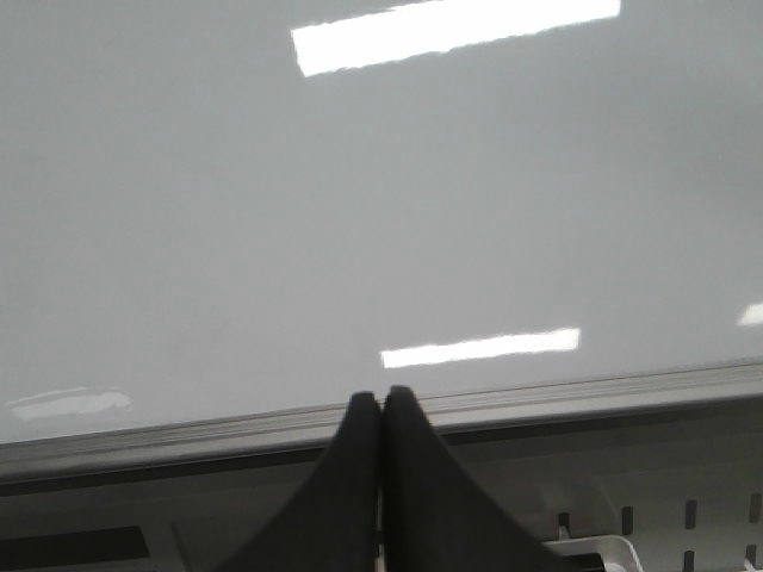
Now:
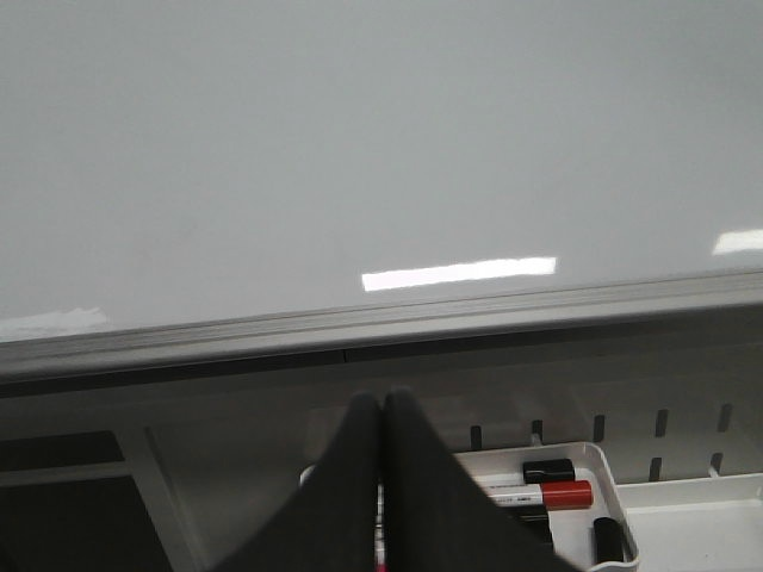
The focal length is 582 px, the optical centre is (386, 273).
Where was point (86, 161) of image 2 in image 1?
[128, 265]
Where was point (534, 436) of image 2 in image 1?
[562, 529]
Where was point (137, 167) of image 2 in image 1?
[175, 270]
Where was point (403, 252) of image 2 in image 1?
[424, 345]
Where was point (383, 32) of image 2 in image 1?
[401, 144]
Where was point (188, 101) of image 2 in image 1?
[224, 209]
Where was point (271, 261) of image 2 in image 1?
[297, 356]
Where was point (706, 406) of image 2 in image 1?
[735, 496]
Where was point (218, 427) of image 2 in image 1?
[243, 521]
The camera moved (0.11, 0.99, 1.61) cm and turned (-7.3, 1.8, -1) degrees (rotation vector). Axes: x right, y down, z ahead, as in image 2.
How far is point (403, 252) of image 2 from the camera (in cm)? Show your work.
In image 1: (424, 345)
Lens distortion: small
With the camera's turn undone = (424, 345) rotated by (7.3, -1.8, 1) degrees = (405, 271)
Shift in y = 271 - 252 = 19 px
Pixels from centre = 271 - 273 = -2 px
Depth = (focal length × move down - pixels from centre × move ahead) / shift = (582 × 0.99 - (-2) × 1.61) / 19 = (576.18 - (-3.22)) / 19 = 579.4 / 19 = 30.5 cm
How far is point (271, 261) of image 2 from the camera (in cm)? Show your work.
In image 1: (297, 356)
Lens distortion: small
With the camera's turn undone = (297, 356) rotated by (7.3, -1.8, 1) degrees = (278, 280)
Shift in y = 280 - 261 = 19 px
Pixels from centre = 280 - 273 = 7 px
Depth = (focal length × move down - pixels from centre × move ahead) / shift = (582 × 0.99 - 7 × 1.61) / 19 = (576.18 - 11.27) / 19 = 564.91 / 19 = 29.7 cm
